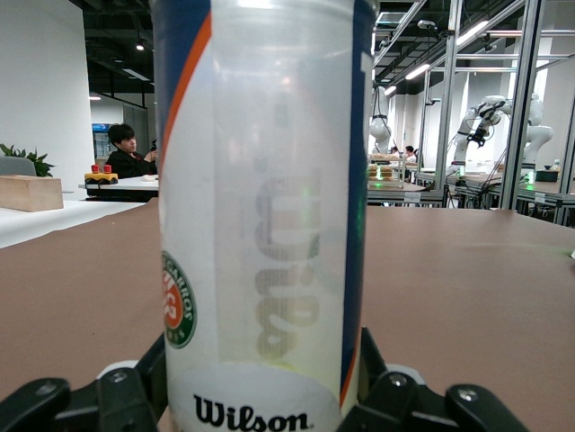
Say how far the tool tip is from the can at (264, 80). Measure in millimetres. About 123 millimetres
